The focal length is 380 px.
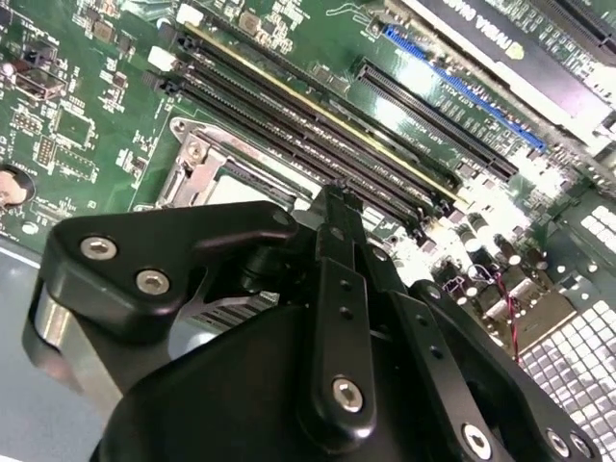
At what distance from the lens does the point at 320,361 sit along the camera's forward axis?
69 millimetres

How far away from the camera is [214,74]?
16.6cm

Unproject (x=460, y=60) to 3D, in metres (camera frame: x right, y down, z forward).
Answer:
(0.040, -0.044, 0.099)

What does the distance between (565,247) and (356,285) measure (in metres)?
0.160

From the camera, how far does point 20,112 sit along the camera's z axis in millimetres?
183

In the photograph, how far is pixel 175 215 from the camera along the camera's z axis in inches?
3.65

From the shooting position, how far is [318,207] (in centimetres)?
15.0

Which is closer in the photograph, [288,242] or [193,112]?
[288,242]

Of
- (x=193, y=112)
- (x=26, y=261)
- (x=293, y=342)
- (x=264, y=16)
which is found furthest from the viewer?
(x=26, y=261)

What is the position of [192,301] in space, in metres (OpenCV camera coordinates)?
(-0.029, 0.019, 0.097)

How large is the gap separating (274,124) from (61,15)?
10.1 cm

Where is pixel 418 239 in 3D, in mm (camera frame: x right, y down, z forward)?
(56, 6, 193)

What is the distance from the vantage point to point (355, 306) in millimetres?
88

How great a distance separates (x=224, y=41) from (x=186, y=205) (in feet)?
0.268

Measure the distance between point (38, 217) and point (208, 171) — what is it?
0.110 m

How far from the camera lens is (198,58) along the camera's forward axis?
16.5cm

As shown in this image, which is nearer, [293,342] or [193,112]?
[293,342]

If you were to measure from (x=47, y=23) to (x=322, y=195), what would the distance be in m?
0.141

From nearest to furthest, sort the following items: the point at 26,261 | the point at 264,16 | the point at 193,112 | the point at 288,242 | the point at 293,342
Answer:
the point at 293,342 < the point at 288,242 < the point at 264,16 < the point at 193,112 < the point at 26,261

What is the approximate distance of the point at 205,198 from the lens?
19.5 cm

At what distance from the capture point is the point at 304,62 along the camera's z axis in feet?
0.547

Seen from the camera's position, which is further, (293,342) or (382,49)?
(382,49)
